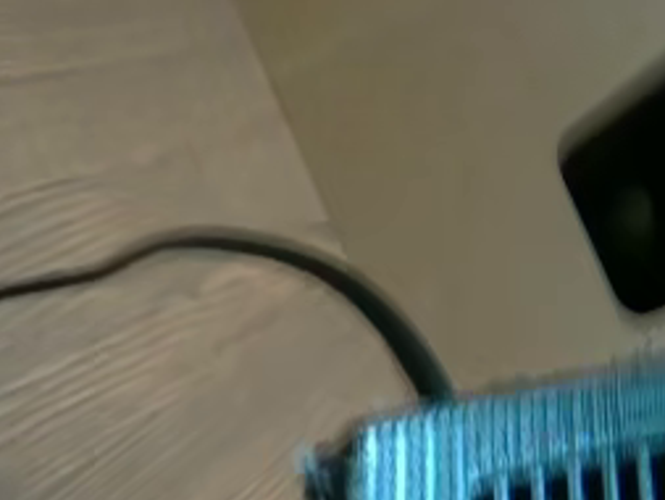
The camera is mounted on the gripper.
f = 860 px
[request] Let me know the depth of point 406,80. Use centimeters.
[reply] 87.1 cm.
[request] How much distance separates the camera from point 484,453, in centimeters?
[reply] 10.3 cm.
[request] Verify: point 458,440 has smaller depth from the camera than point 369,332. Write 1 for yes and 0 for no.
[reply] 1
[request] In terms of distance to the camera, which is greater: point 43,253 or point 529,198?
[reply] Point 529,198.
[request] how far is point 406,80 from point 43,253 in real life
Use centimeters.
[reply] 42.3 cm.
